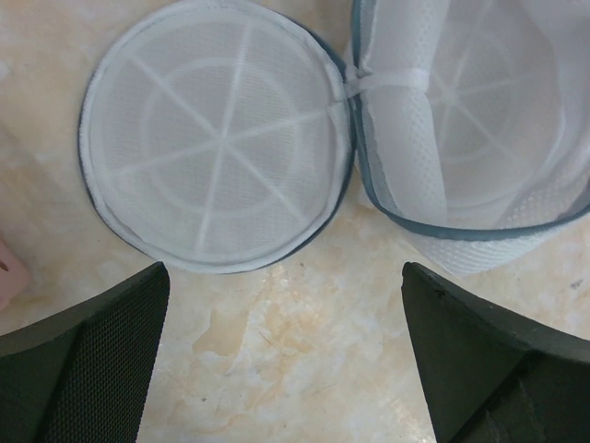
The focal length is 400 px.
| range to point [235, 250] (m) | 0.25 |
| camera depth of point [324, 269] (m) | 0.27 |
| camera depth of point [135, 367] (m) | 0.11 |
